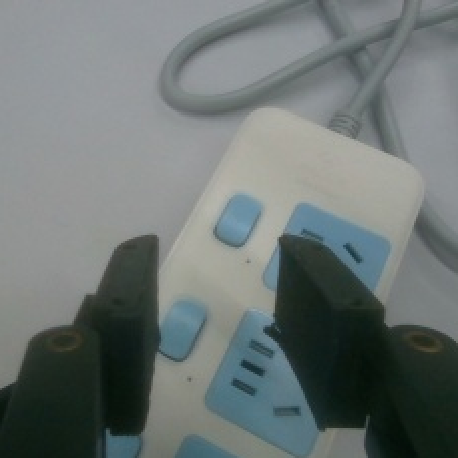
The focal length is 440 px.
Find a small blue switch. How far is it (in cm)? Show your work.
Position in the image: (240, 217)
Opposite edges: (225, 243), (250, 197)
Size in pixels = √((250 - 225)² + (243 - 197)²) = 52 px
Real size ≈ 1.9 cm
Depth = focal length × real size / size in pixels = 440 × 1.9 / 52 = 16.1 cm
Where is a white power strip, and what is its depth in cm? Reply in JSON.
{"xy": [256, 290], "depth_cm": 14.2}
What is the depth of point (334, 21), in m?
0.214
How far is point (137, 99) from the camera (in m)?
0.204
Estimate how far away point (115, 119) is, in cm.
20.0
